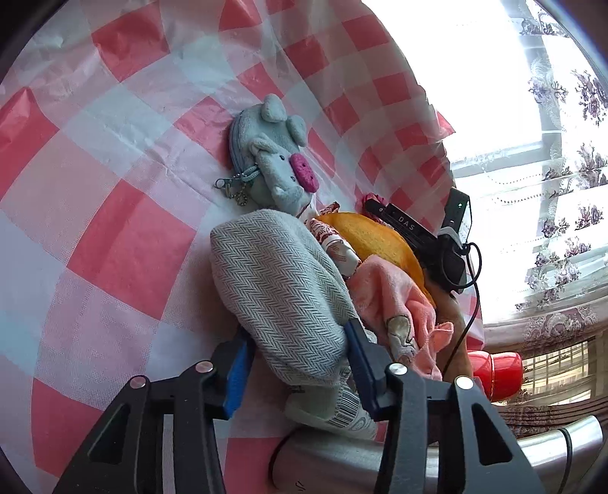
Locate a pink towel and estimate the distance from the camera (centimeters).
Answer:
(391, 300), 14.3 centimeters

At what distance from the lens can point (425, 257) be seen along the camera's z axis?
24.1 cm

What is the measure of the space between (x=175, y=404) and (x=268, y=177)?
13.6cm

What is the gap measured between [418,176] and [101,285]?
50.3 cm

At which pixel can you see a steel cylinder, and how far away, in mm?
(342, 458), 104 mm

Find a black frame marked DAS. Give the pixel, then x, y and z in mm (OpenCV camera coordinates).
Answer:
[414, 232], at (133, -35, 247)

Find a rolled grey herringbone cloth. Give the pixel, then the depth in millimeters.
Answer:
[281,281], 101 millimeters

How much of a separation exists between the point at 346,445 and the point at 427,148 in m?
0.476

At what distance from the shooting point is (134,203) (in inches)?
3.81

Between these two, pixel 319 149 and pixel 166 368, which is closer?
pixel 166 368

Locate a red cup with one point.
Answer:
(494, 372)

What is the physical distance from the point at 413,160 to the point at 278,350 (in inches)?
17.34

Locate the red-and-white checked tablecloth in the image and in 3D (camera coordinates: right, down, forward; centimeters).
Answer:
(114, 236), at (-8.9, -1.3, 8.6)

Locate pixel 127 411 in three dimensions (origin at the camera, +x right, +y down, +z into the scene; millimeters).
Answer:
(-59, 51, 51)

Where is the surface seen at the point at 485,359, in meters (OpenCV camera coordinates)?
(0.313, 0.164, 0.277)

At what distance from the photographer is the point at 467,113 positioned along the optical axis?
339 mm

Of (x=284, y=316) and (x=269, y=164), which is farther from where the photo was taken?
(x=269, y=164)

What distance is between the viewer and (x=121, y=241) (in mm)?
89

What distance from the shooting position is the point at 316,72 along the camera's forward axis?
247 millimetres

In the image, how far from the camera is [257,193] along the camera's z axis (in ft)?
0.504

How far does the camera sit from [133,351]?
83 mm

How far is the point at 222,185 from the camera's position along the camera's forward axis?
5.70 inches

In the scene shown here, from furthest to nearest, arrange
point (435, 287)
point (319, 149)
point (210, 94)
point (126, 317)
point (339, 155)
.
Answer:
point (339, 155) → point (319, 149) → point (435, 287) → point (210, 94) → point (126, 317)
